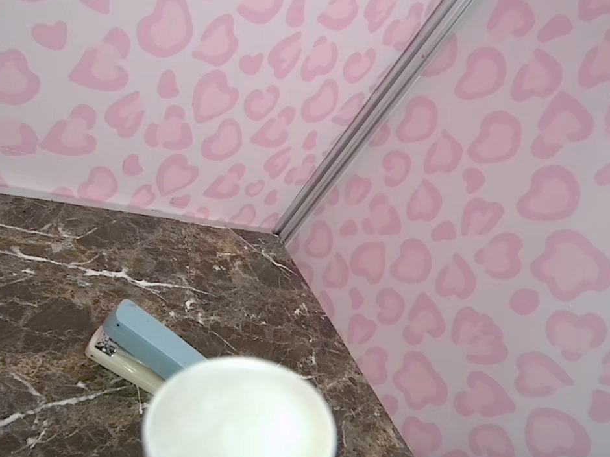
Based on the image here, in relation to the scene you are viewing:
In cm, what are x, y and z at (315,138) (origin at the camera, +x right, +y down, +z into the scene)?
(0.9, -14.5, 81.4)

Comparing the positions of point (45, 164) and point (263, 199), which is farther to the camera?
point (263, 199)

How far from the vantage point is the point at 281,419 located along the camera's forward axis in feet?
0.168

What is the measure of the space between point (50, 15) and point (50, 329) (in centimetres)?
31.4

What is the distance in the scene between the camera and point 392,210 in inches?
31.82

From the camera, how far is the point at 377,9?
2.325 ft

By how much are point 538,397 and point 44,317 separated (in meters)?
0.644

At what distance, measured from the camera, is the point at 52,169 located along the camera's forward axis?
0.557 m

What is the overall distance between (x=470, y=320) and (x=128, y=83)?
23.04 inches

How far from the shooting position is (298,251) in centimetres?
91.8

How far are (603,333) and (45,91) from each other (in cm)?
74.4

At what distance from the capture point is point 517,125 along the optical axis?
708 millimetres

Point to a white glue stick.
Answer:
(238, 455)

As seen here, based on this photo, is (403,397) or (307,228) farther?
(307,228)

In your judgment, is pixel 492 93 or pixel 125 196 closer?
pixel 125 196

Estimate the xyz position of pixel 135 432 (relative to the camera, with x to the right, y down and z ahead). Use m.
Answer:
(-0.168, 0.189, 0.393)

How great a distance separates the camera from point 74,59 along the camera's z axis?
496 millimetres

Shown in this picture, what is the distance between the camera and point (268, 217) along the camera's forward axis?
887mm
